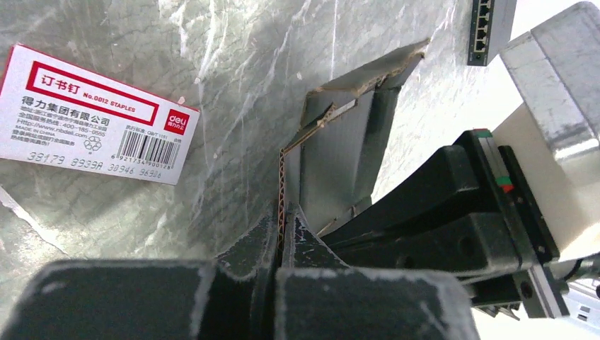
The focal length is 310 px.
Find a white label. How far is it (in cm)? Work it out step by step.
Location: (84, 123)
Edges: (77, 169), (107, 77)
Size in pixels = sqrt((107 - 77)**2 + (169 - 77)**2) = 97 px
Real size ~ 3.7 cm
Distance from the camera = focal length * real size / size in pixels = 310 * 3.7 / 97 = 11.8 cm
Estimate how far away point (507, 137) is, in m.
0.13
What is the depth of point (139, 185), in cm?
15.1
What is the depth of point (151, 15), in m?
0.13
